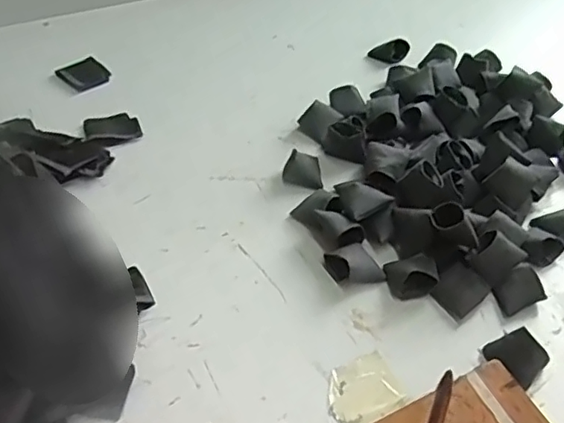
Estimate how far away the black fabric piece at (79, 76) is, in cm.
69.3
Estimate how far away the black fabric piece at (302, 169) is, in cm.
57.5
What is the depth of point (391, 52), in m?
0.735
